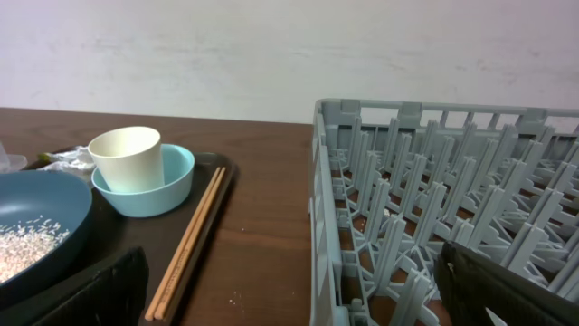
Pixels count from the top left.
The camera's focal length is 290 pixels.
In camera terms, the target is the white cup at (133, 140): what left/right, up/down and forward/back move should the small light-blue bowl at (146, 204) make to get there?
0.9 inches left; 3.0 inches up; 0.6 inches forward.
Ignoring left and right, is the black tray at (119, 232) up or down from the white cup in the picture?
Down.
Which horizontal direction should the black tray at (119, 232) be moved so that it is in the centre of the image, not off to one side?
Right.
